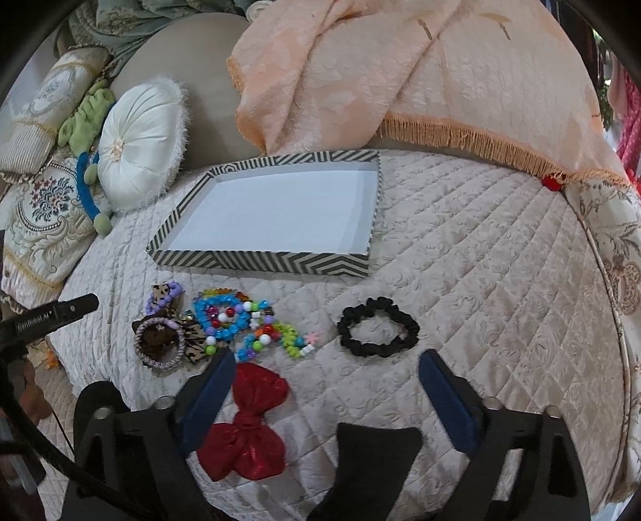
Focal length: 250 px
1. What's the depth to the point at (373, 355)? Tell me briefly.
Roughly 19.0 centimeters from the viewpoint.
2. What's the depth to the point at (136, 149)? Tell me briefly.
Roughly 40.1 centimeters from the viewpoint.
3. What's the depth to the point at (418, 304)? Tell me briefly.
Roughly 22.3 centimeters from the viewpoint.
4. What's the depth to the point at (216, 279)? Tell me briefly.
Roughly 28.9 centimeters from the viewpoint.
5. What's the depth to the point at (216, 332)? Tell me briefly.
Roughly 21.8 centimeters from the viewpoint.
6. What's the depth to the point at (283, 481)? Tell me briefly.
Roughly 14.9 centimeters from the viewpoint.
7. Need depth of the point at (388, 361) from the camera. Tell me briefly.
About 19.6 centimeters.
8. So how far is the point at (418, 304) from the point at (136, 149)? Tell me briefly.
Close to 66.4 centimeters.
